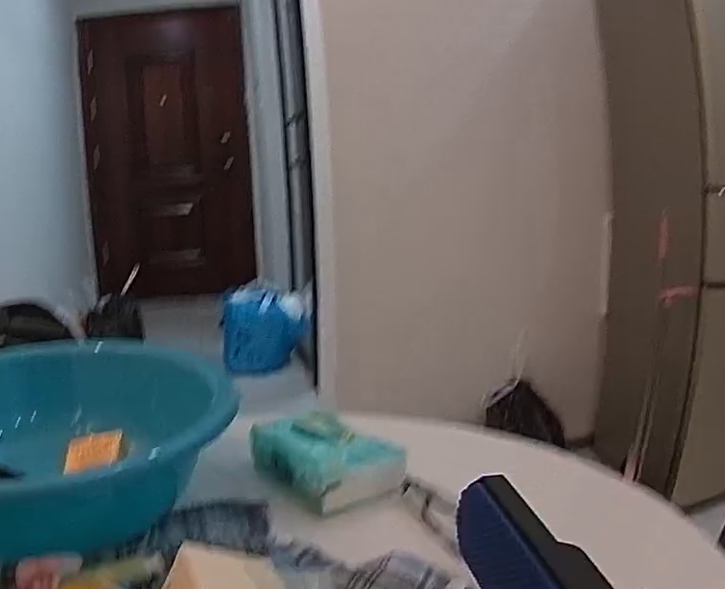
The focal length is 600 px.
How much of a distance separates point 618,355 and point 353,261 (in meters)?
0.941

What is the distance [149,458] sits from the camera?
0.347 meters

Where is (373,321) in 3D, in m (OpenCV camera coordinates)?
(0.032, 0.076, 1.726)

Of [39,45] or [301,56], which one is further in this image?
[39,45]

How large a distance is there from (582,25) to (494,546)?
1966mm

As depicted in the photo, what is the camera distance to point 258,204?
397.3 cm

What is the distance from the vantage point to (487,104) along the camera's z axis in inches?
65.83

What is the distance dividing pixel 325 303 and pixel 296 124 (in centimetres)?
129.5

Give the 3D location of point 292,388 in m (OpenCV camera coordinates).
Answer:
(-0.306, 0.421, 2.633)

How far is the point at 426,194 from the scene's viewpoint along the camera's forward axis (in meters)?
1.684

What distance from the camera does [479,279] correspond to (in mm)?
1777

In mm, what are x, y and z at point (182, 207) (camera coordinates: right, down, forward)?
(-1252, -625, 4031)

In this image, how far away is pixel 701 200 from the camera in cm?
139.4

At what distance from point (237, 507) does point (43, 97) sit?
3098 millimetres

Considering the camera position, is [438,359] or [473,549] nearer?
[473,549]

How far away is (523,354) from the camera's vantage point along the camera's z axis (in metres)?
1.871

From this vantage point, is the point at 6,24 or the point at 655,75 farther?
the point at 6,24

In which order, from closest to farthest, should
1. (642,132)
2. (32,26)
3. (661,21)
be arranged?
(661,21) → (642,132) → (32,26)

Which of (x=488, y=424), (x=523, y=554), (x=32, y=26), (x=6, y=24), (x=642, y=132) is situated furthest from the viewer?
(x=32, y=26)

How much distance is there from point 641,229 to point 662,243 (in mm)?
212

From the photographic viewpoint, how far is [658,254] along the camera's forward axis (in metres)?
1.590

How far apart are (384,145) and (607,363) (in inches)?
40.89

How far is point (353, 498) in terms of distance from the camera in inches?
18.58
